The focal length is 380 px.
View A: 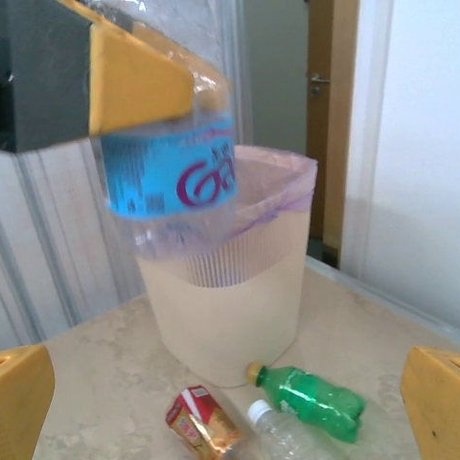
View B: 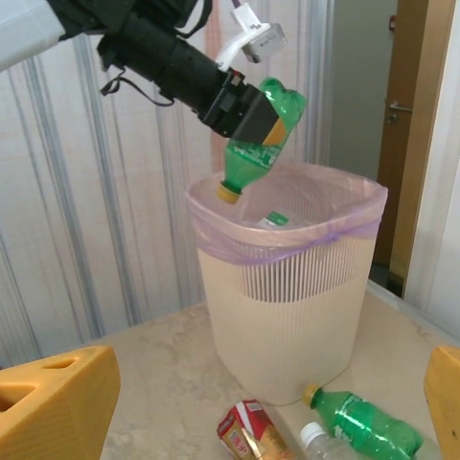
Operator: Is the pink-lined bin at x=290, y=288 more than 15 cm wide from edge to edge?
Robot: yes
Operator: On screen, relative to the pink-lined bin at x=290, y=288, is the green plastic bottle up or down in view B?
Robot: up
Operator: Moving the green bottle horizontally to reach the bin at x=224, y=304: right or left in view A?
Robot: left
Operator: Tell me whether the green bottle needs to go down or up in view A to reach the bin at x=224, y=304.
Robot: up
